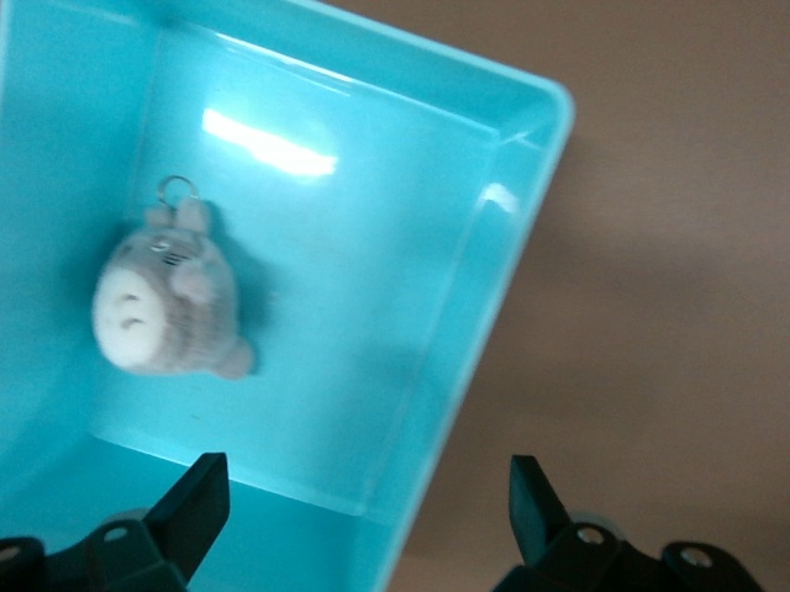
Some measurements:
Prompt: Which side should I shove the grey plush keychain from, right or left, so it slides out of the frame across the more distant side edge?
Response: left

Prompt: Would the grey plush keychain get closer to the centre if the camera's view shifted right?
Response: no

